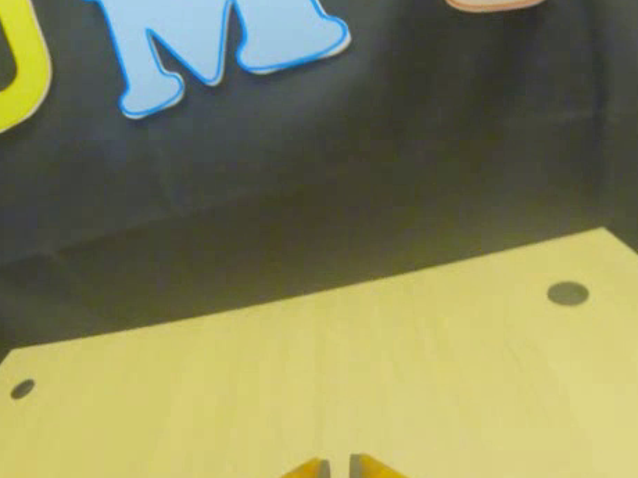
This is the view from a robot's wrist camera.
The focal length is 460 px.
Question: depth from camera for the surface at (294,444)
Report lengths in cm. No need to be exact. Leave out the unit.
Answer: 40

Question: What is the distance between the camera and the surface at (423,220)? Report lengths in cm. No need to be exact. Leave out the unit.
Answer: 64

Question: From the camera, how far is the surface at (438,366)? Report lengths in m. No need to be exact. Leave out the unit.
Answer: 0.47

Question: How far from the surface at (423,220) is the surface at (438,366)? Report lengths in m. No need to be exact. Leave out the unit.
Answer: 0.26

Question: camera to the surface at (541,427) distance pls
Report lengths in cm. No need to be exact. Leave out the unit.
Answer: 34

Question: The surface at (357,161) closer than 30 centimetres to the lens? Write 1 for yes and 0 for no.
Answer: 0

